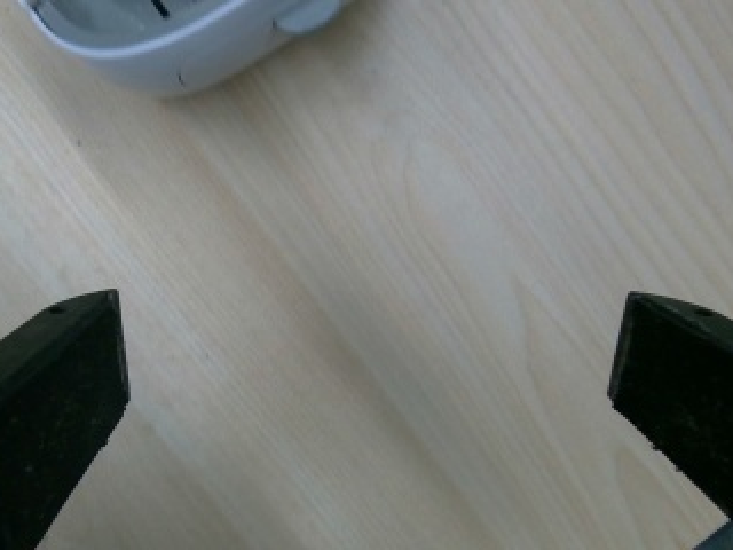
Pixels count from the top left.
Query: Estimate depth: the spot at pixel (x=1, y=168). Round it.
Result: I'd say 17 cm.
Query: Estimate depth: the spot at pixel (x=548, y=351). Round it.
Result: I'd say 21 cm.
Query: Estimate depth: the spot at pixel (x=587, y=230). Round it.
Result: I'd say 21 cm.
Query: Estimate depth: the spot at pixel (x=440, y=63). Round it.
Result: I'd say 20 cm.
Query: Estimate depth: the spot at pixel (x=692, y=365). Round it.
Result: I'd say 8 cm.
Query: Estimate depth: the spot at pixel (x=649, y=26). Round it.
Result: I'd say 21 cm.
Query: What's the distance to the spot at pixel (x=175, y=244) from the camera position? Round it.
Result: 18 cm.
